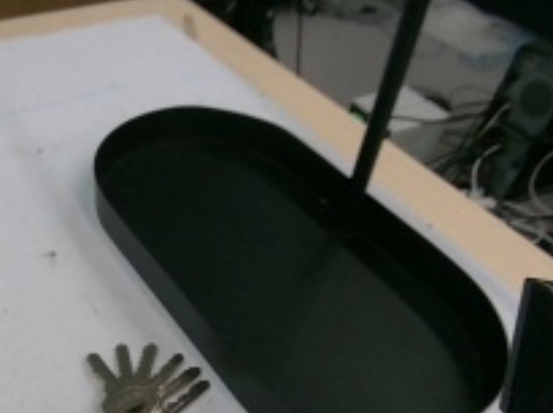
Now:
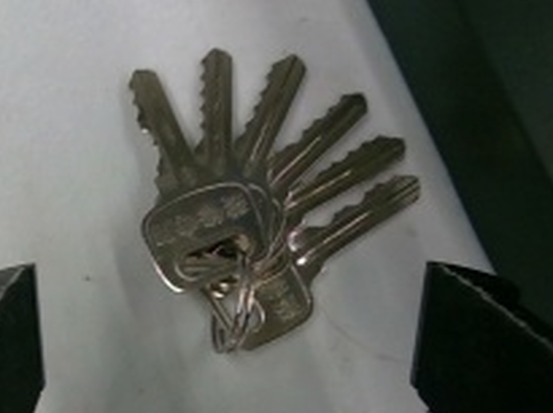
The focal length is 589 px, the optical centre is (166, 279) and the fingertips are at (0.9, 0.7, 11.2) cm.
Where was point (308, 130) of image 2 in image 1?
[162, 368]
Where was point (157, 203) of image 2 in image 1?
[106, 396]
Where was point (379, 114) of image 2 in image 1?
[189, 360]
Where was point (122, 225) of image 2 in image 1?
out of view
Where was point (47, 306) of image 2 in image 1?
out of view
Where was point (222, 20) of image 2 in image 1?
[121, 334]
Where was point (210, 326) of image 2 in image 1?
out of view
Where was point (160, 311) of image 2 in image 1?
out of view
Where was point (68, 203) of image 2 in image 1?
[64, 407]
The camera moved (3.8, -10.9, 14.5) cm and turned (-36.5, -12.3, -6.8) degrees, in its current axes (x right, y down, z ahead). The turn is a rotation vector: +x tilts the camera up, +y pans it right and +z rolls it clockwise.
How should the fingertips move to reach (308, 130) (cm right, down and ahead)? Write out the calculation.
Match in image 1: (162, 368)
Lens distortion: small
Without the rotation = (162, 368) rotated by (36.5, 12.3, 6.8) degrees = (315, -29)
Shift in y = -29 − 130 = -159 px
Pixels from centre = -29 − 279 = -308 px
Depth = (focal length × move down − pixels from centre × move ahead) ÷ shift = (589 × (-10.9) − (-308) × 14.5) ÷ (-159) = (-6420.1 − (-4466)) ÷ (-159) = -1954.1 ÷ (-159) = 12.3 cm
Right of the camera = (x − centre x) × depth ÷ focal length = (308 − 166) × 12.3 ÷ 589 = 3.0 cm
Down from the camera = (y − centre y) × depth ÷ focal length = (130 − 279) × 12.3 ÷ 589 = -3.1 cm
From the fingertips = (right, down, depth) − fingertips = (3.0, -3.1, 12.3) − (0.9, 0.7, 11.2) = (2.1, -3.8, 1.1) cm
Between the fingers? no
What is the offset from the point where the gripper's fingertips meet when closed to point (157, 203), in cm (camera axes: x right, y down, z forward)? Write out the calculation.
Match in image 1: (106, 396)
Lens distortion: small
Without the rotation = (106, 396) rotated by (36.5, 12.3, 6.8) degrees = (247, 0)
Shift in y = 0 − 203 = -203 px
Pixels from centre = 0 − 279 = -279 px
Depth = (focal length × move down − pixels from centre × move ahead) ÷ shift = (589 × (-10.9) − (-279) × 14.5) ÷ (-203) = (-6420.1 − (-4045.5)) ÷ (-203) = -2374.6 ÷ (-203) = 11.7 cm
Right of the camera = (x − centre x) × depth ÷ focal length = (157 − 166) × 11.7 ÷ 589 = -0.2 cm
Down from the camera = (y − centre y) × depth ÷ focal length = (203 − 279) × 11.7 ÷ 589 = -1.5 cm
From the fingertips = (right, down, depth) − fingertips = (-0.2, -1.5, 11.7) − (0.9, 0.7, 11.2) = (-1.1, -2.2, 0.5) cm
Between the fingers? no
